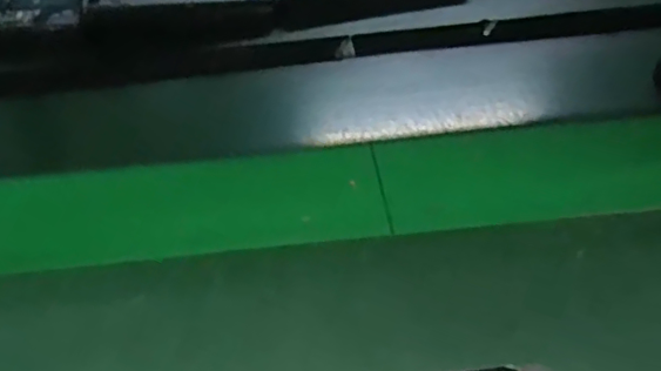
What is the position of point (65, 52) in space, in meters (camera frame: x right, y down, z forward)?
(-0.349, -0.175, 0.857)

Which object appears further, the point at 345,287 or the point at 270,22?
the point at 270,22

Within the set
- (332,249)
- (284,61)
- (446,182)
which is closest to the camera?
(332,249)

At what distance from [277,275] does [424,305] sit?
12.2 centimetres

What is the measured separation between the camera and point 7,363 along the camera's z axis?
489mm

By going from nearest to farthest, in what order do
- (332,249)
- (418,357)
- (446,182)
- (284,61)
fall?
1. (418,357)
2. (332,249)
3. (446,182)
4. (284,61)

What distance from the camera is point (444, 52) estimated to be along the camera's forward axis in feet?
2.675

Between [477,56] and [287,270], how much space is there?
0.399 m

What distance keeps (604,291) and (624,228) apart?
2.81 inches

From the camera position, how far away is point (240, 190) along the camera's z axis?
24.62 inches

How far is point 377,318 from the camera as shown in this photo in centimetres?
52.2

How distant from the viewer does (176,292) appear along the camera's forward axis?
0.537 metres

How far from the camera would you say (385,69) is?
32.62 inches

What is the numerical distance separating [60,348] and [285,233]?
0.675 ft

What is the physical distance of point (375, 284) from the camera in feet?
1.781

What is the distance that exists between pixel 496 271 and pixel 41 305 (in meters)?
0.368

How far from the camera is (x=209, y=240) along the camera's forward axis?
0.576m

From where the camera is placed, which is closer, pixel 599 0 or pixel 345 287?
pixel 345 287

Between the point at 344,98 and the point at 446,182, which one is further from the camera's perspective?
the point at 344,98

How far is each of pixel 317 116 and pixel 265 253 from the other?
34.9 cm

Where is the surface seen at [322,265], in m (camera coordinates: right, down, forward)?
(-0.007, 0.068, 0.558)

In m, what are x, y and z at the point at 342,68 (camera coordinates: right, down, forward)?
(0.014, -0.146, 0.838)

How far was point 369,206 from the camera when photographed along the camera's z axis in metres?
0.608
